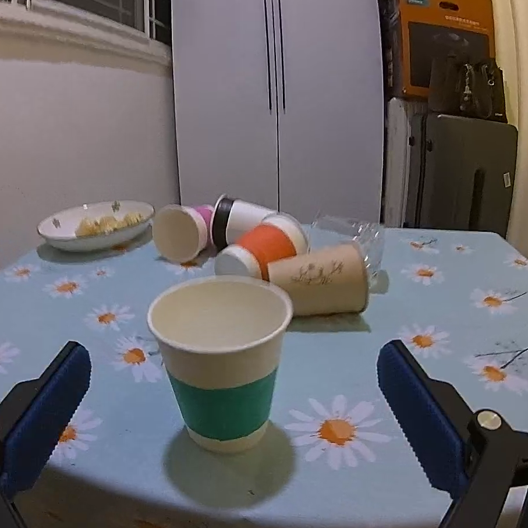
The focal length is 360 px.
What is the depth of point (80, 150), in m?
1.04
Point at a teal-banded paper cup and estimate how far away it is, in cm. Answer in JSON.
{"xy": [218, 329], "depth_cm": 21.1}
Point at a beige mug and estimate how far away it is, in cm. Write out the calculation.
Location: (328, 279)
Endpoints: (312, 252), (328, 313)
Apparent span = √((328 − 312)² + (313 − 252)²) = 63 px
Real span ≈ 5.8 cm
Depth = focal length × real span ÷ apparent span = 360 × 5.8 ÷ 63 = 33.1 cm
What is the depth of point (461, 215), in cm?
106.1
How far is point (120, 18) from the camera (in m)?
1.21
